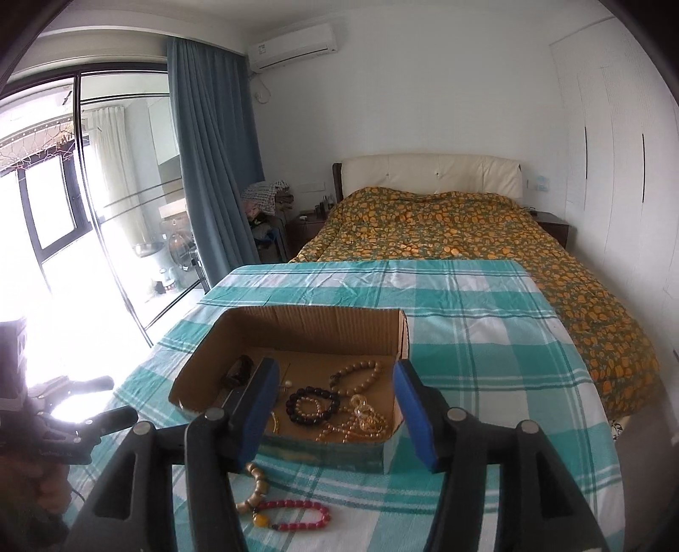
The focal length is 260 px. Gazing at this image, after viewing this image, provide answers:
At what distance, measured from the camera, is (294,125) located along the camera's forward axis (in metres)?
2.146

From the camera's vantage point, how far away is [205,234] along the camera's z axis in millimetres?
1687

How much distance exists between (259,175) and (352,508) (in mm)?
2827

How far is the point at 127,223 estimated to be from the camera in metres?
2.261

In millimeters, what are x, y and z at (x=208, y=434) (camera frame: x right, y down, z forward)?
(-39, 43, 64)

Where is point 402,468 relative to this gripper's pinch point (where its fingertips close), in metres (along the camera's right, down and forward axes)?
(0.076, 0.161, 0.112)

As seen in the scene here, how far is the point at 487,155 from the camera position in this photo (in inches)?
70.65

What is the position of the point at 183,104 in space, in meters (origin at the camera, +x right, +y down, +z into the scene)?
(-1.053, -1.325, 1.231)

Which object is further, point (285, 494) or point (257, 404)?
point (285, 494)

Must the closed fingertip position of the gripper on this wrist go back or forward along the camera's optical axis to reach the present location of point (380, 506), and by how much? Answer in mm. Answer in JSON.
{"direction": "forward", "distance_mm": 76}

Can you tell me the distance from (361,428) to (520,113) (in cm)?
273.5

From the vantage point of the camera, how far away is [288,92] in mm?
1954

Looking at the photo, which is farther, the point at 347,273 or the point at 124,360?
the point at 124,360

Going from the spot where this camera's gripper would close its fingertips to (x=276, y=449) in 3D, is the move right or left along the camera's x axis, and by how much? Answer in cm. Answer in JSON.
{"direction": "left", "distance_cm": 6.6}

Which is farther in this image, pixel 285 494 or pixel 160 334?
pixel 160 334

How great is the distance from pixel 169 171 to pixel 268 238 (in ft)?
4.732

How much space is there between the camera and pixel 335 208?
2.143 m

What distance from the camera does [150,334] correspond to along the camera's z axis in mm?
1538

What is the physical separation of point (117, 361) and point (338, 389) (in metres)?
1.947

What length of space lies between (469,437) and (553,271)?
1.440m

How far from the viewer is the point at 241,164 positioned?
2201mm

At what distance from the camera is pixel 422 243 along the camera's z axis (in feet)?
4.941

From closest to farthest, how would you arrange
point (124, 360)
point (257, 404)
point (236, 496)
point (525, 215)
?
1. point (257, 404)
2. point (236, 496)
3. point (124, 360)
4. point (525, 215)

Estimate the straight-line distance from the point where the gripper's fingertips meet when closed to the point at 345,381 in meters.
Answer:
0.251

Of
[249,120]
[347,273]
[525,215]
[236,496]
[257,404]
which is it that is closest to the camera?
[257,404]

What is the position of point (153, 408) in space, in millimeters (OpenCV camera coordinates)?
(-321, 203, 347)

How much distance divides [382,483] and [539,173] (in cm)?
277.4
